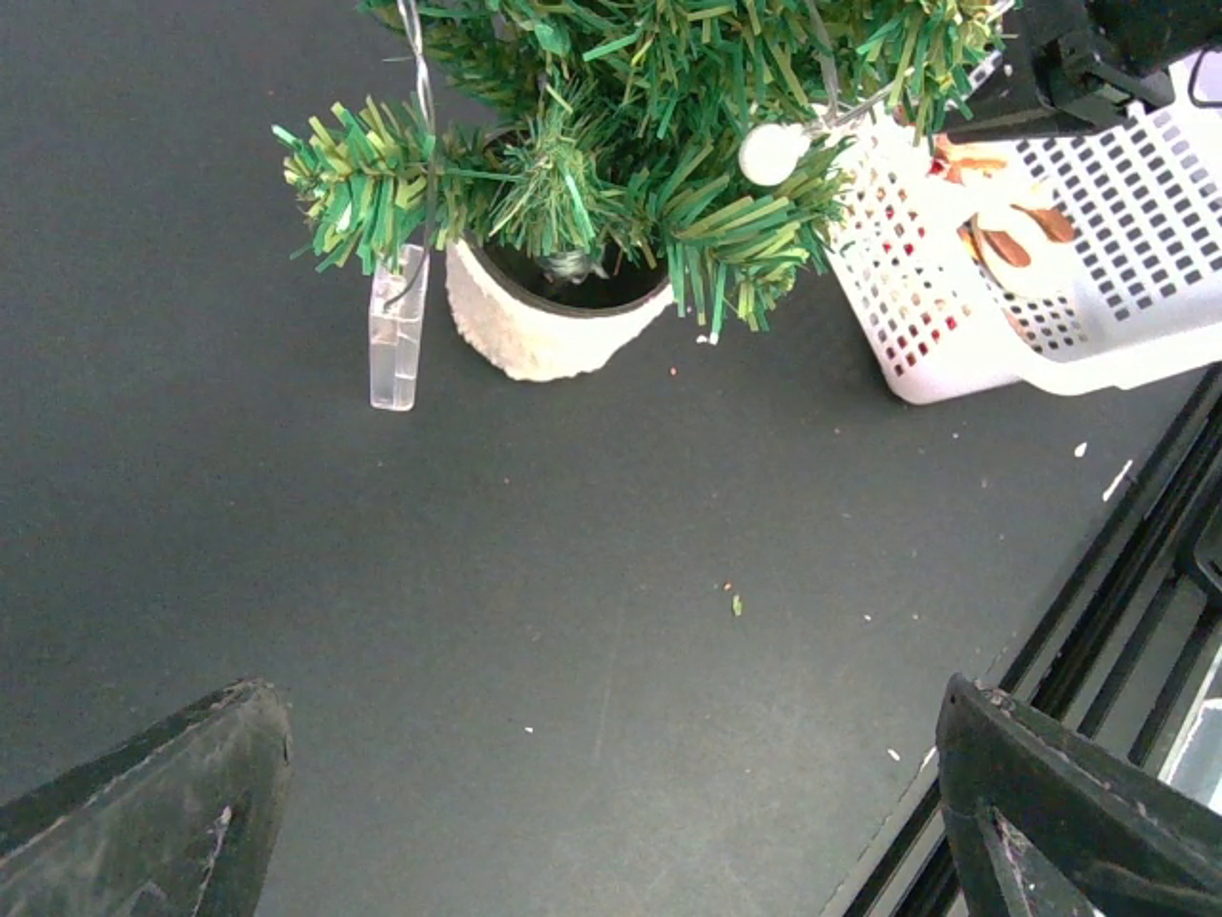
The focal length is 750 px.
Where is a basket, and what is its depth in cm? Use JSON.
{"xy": [1138, 319], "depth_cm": 47.1}
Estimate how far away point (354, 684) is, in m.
0.282
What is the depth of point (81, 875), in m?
0.060
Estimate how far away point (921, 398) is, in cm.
40.4
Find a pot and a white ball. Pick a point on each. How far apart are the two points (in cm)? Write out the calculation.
Pot: at (541, 339), depth ≈ 30.6 cm
White ball: at (770, 153), depth ≈ 19.4 cm
Offset in the image plane ≈ 7.6 cm
Depth offset = 30.6 − 19.4 = 11.2 cm
Total distance = √(offset in the image plane² + depth offset²) = √(7.6² + 11.2²) = 13.5 cm
